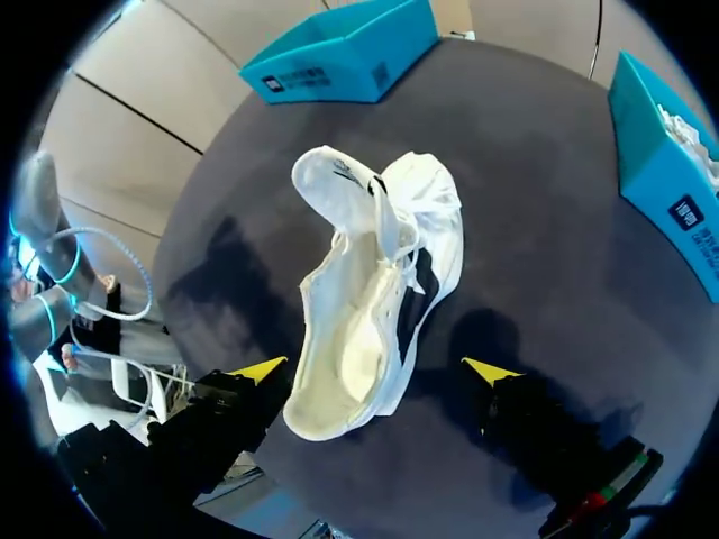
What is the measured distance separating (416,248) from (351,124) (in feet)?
0.945

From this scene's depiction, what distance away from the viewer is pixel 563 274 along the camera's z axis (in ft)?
0.646

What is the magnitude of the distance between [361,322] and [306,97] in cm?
47.2

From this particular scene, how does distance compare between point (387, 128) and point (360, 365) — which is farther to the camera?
point (387, 128)

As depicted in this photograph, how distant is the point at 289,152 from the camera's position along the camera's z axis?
0.370m

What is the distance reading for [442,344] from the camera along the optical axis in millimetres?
230

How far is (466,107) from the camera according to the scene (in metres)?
0.272

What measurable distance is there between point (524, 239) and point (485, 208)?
56 mm

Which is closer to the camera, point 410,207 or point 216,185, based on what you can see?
point 410,207

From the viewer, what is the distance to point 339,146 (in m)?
0.330

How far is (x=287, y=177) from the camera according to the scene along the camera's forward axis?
35.5 cm

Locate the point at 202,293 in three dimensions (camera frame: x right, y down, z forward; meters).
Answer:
(-0.345, 0.034, 0.382)

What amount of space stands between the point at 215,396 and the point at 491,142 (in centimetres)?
36.1

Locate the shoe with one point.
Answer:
[376,292]

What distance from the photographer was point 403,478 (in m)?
0.206

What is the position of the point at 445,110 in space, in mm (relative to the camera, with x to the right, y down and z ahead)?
(106, -251, 282)

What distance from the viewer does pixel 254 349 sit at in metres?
0.309

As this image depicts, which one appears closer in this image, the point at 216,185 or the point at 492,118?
the point at 492,118
